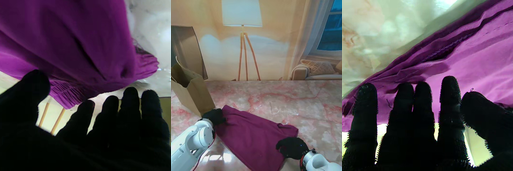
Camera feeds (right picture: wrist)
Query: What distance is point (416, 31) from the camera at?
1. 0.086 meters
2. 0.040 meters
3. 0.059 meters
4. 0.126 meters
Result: 1
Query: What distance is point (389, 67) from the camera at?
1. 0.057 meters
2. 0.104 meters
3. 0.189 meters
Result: 2
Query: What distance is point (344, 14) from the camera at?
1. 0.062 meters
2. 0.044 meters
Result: 1
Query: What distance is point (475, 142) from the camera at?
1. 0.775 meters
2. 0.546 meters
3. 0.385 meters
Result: 1
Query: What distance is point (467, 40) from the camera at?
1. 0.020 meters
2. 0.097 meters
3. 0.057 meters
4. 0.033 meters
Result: 2
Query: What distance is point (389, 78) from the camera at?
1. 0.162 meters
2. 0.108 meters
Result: 2
